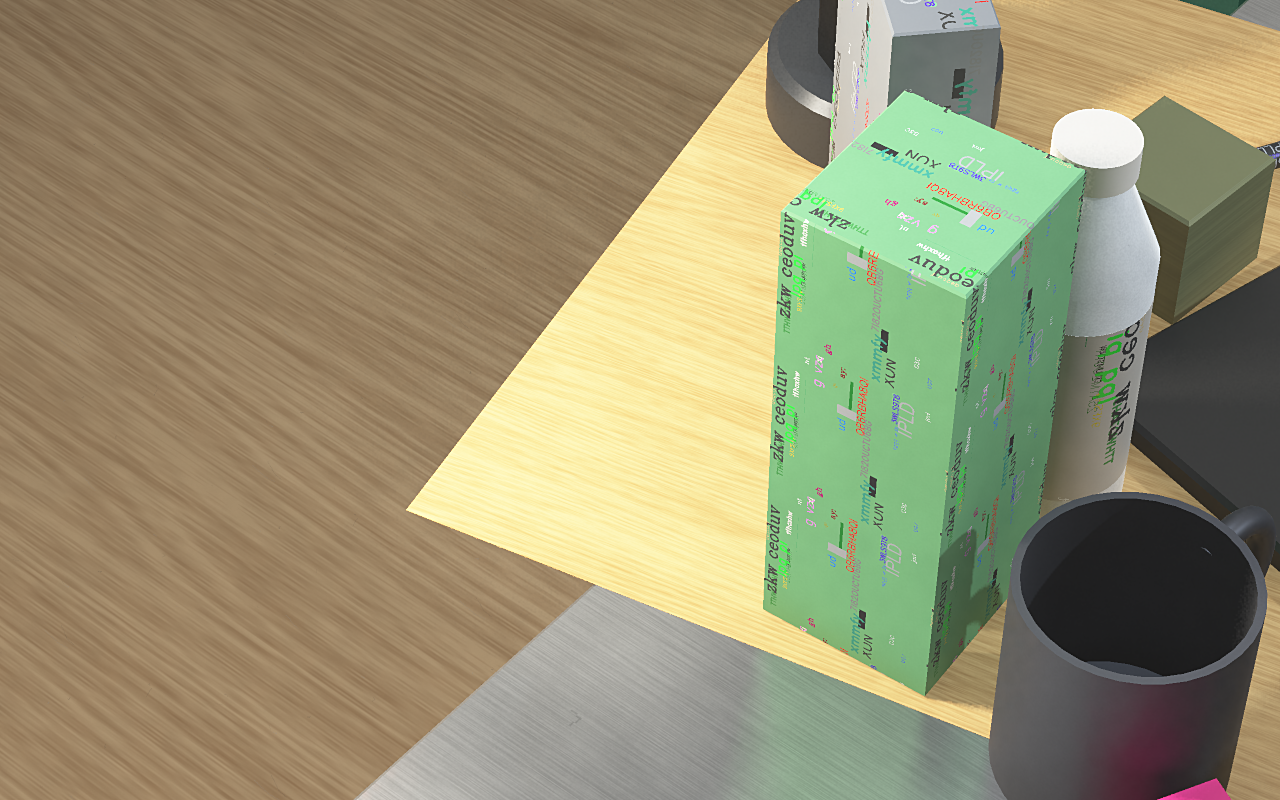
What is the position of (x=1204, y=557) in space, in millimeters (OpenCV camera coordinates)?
(185, 52, 1025)

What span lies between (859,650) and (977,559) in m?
0.055

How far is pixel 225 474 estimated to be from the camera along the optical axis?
2269mm

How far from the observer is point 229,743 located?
209.6 cm

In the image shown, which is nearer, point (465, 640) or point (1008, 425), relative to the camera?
point (1008, 425)

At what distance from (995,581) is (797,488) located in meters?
0.087

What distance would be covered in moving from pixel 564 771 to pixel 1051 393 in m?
0.206

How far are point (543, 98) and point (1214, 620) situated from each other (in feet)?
5.196

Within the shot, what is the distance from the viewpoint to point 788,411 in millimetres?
1023

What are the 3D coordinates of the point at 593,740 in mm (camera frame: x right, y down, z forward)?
(-16, 115, 1060)

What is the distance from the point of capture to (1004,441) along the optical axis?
1.026 metres

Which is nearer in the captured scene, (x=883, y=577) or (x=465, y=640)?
(x=883, y=577)

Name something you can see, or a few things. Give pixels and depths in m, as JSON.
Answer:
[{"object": "box", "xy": [915, 383], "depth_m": 0.976}]

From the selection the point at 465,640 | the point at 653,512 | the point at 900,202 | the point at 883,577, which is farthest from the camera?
the point at 465,640

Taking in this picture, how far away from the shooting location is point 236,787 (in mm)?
2070

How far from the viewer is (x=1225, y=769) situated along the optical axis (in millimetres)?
1024

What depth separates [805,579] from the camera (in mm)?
1074

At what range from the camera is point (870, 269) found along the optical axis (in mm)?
957
